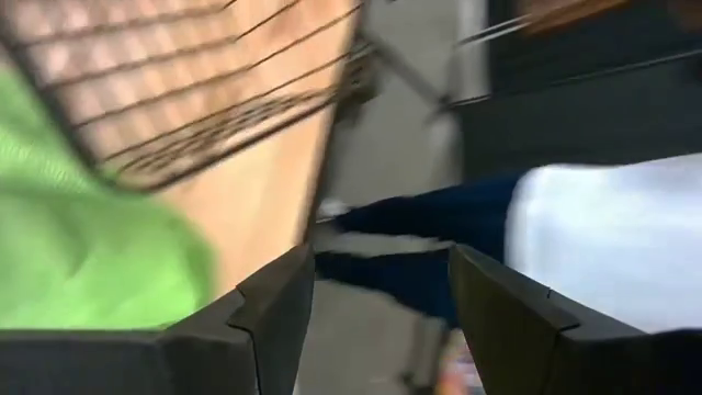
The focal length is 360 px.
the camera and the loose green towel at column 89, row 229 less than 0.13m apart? no
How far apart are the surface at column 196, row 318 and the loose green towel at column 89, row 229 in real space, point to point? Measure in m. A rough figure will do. 0.25
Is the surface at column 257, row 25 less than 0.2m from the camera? no
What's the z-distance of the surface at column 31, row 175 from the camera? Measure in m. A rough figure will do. 0.23
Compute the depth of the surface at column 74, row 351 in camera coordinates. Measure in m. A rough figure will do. 0.03
